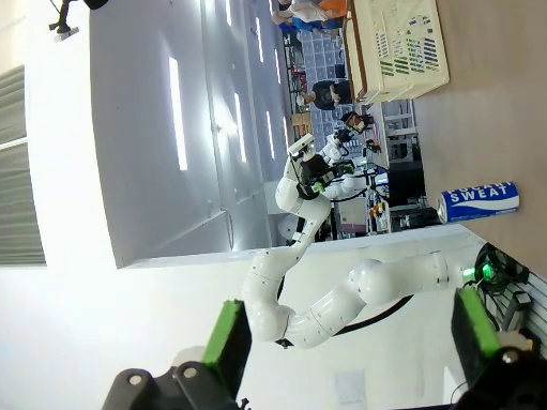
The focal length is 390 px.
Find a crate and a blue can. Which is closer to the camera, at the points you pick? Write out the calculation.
Crate: at (393, 34), depth ≈ 80.5 cm
Blue can: at (465, 203), depth ≈ 55.8 cm
Comparison: 55.8 < 80.5
Closer: blue can
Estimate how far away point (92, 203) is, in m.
2.246
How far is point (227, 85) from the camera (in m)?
4.675
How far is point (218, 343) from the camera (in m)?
0.106
